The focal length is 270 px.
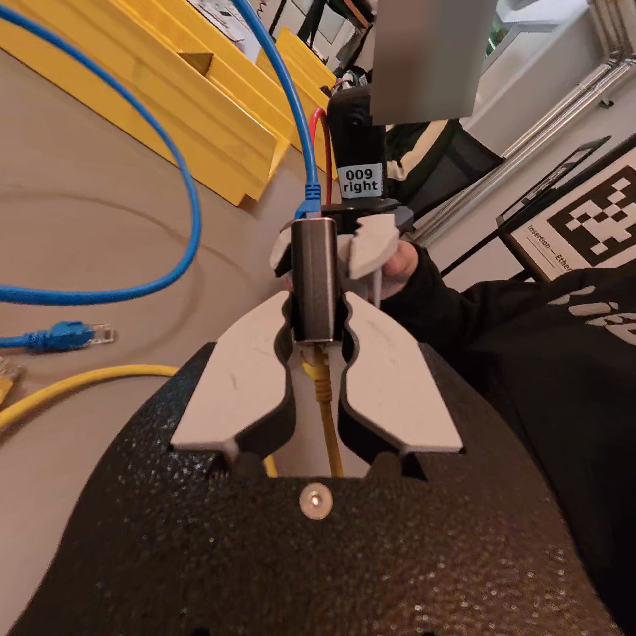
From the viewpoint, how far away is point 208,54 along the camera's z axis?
371mm

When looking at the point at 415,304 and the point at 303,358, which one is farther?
the point at 415,304

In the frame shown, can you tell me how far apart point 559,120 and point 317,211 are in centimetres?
453.9

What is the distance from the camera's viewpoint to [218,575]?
41 mm

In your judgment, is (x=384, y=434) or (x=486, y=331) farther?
(x=486, y=331)

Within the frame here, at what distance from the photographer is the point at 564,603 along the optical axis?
0.04 metres

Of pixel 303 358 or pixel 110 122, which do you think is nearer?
pixel 303 358

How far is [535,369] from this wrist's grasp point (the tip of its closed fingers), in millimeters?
290

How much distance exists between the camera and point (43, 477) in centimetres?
12.8

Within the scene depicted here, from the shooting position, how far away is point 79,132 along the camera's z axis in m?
0.26

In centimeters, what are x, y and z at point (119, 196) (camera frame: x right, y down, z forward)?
(-18.3, -11.2, 24.6)

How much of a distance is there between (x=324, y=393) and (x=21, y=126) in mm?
334

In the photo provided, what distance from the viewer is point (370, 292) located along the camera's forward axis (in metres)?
0.18

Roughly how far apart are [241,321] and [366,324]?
0.158 feet

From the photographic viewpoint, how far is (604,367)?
0.834 feet

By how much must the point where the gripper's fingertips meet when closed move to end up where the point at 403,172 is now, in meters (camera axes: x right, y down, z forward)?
(0.355, -0.590, 0.958)

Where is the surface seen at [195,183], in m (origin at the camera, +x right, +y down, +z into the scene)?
(-0.149, -0.165, 0.326)

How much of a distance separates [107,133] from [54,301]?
279 mm

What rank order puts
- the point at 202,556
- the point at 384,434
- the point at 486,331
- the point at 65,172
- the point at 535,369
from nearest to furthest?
the point at 202,556, the point at 384,434, the point at 65,172, the point at 535,369, the point at 486,331

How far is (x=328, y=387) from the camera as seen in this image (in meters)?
0.13

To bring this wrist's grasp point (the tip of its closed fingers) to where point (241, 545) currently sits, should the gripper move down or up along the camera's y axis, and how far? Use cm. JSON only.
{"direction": "down", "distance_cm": 4.8}

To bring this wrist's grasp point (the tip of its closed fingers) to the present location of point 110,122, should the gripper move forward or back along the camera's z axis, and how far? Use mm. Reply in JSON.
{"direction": "forward", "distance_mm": 149}

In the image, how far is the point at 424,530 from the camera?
0.149 ft

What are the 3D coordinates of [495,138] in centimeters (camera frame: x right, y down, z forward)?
(228.5, -231.5, 344.4)

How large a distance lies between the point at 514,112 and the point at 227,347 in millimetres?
4701

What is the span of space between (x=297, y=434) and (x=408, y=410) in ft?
0.57

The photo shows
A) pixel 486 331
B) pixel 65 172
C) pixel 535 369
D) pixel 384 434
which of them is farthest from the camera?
pixel 486 331
